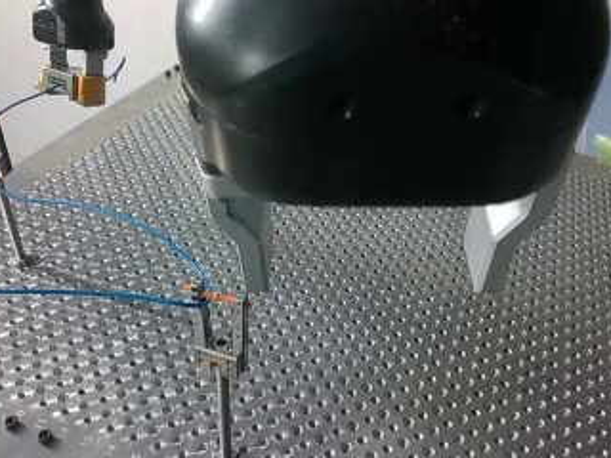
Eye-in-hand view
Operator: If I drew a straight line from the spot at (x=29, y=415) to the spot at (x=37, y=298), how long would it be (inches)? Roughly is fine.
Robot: Around 5 in.
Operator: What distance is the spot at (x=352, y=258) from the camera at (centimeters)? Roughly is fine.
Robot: 63 cm or so.
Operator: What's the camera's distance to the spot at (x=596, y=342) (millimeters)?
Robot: Approximately 547 mm.
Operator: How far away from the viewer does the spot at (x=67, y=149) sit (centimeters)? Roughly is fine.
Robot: Its depth is about 77 cm.
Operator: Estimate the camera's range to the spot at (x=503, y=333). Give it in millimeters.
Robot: It's 548 mm away.
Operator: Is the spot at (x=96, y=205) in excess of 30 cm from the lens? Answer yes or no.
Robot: yes
